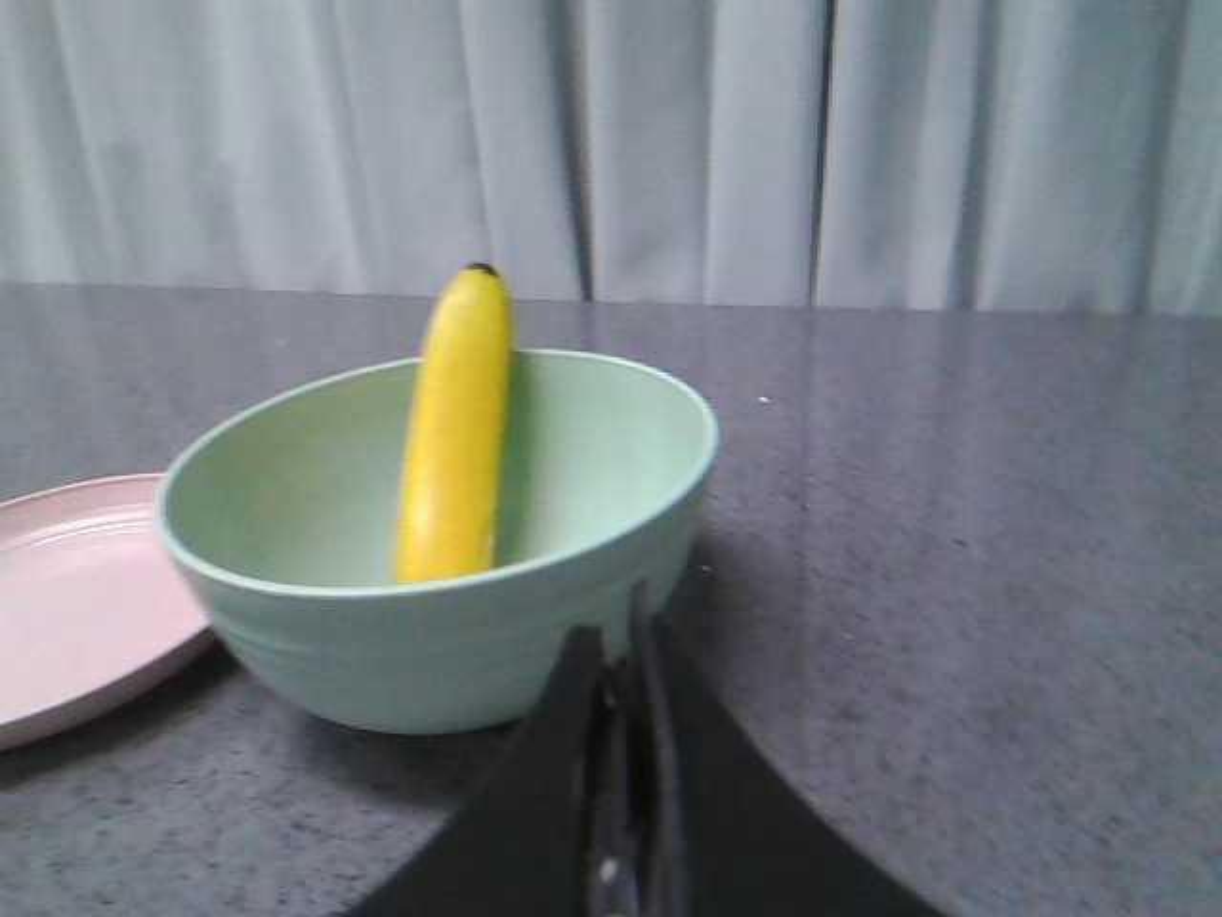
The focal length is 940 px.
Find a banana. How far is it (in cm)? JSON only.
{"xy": [453, 430], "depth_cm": 38.8}
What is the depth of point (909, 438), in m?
0.544
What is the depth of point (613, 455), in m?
0.420
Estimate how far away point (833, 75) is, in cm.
70.5
